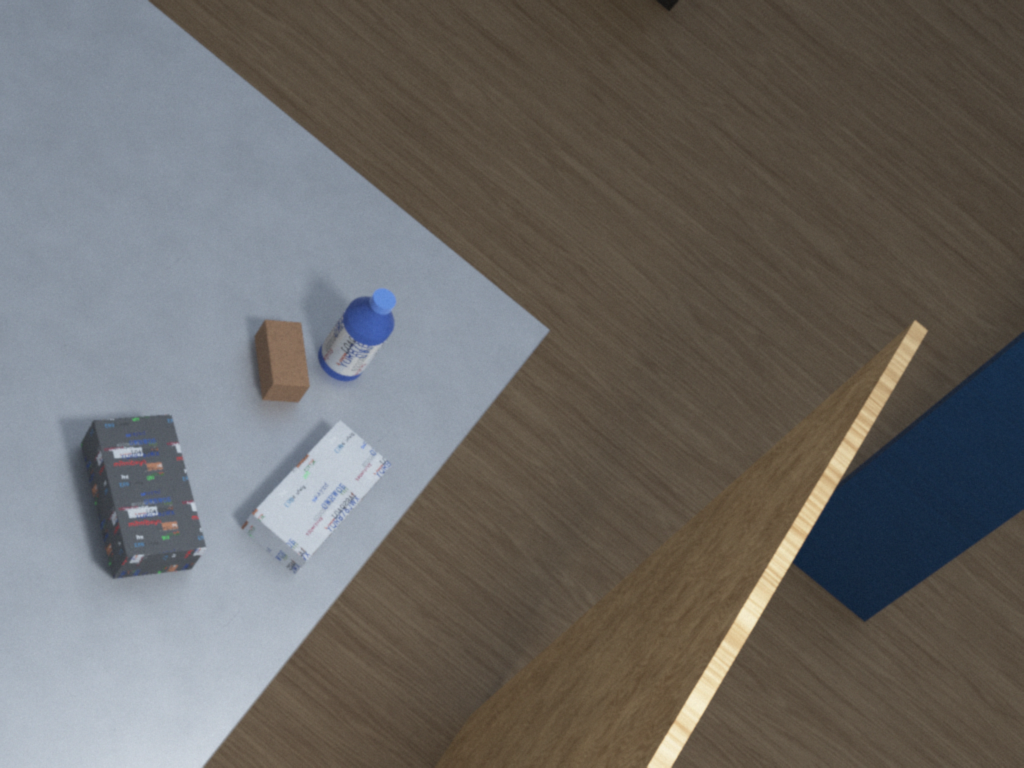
Question: Checking: how far is the surface at (158, 511) from my camera right now?
Answer: Approximately 7.5 ft.

Question: Determine whether the box at (316, 497) is positioned at a distance of less than 20 ft from the camera. Return a boolean.
Answer: True

Question: Length of the straight line joining the bottle at (358, 335) and the surface at (113, 531)?
Answer: Approximately 1.3 ft.

Question: How far is the box at (316, 497) to the surface at (239, 472)?
Answer: Approximately 0.3 ft.

Question: Judging from the image, how far is the surface at (158, 511) from the surface at (947, 667)?
Answer: Approximately 7.1 ft.

Question: Does the gap between the lens and the bottle at (358, 335) exceed 10 ft? Return a boolean.
Answer: False

Question: What's the z-distance of the surface at (113, 531) from the camera?
Answer: Approximately 7.5 ft.

Question: Seen from the camera, which is farther off, the surface at (947, 667) or the surface at (239, 472)?
Answer: The surface at (947, 667).

